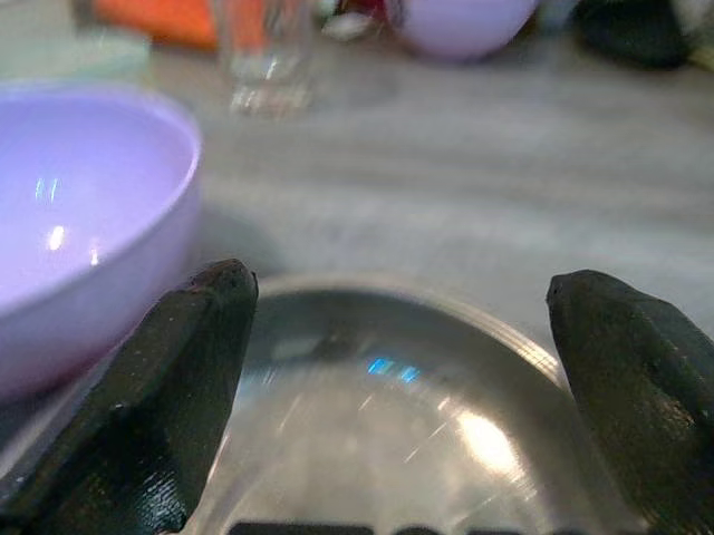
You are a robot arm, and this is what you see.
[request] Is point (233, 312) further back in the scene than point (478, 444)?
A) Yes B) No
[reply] B)
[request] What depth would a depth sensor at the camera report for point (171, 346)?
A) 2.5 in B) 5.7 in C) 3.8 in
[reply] A)
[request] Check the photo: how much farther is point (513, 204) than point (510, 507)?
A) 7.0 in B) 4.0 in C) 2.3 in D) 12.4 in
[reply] B)
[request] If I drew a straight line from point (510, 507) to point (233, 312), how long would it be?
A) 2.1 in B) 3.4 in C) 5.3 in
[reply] B)
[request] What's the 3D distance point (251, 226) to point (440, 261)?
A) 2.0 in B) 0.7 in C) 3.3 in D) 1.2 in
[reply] C)
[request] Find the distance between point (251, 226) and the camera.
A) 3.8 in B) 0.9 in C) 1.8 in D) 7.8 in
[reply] D)
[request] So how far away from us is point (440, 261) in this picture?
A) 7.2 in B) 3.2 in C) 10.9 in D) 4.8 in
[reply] A)
